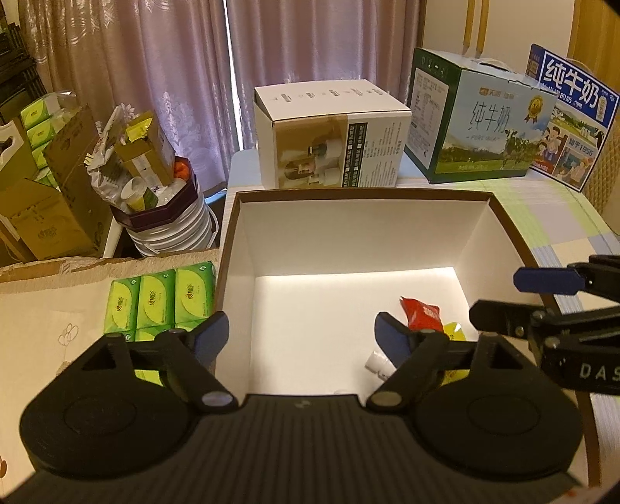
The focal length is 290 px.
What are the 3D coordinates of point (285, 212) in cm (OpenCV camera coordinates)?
(-1.4, -2.8, 23.5)

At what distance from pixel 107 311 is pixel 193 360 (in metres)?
0.520

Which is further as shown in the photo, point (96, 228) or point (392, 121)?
point (96, 228)

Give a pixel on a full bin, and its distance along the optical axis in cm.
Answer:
[155, 209], 71.3 cm

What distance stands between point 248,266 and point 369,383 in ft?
0.495

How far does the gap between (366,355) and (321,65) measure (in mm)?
1209

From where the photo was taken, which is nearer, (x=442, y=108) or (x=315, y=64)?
(x=442, y=108)

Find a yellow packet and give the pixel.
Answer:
(453,333)

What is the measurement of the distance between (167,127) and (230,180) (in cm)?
100.7

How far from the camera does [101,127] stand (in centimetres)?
101.6

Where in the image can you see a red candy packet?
[422, 318]

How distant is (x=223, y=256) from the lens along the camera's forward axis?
18.3cm

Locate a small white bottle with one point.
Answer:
(378, 363)

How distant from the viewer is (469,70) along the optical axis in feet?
0.891

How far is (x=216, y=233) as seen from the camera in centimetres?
95.5

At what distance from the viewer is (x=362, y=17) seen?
0.873 meters

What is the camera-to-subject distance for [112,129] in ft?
2.114

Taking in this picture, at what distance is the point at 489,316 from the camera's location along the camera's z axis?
131 millimetres

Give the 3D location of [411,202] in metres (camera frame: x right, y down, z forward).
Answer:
(0.092, -0.037, 0.230)

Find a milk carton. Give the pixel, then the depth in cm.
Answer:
(481, 124), 33.6 cm

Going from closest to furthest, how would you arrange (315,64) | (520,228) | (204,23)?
(520,228) → (204,23) → (315,64)

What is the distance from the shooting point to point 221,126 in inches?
46.94

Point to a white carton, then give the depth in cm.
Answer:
(333, 136), 30.6 cm
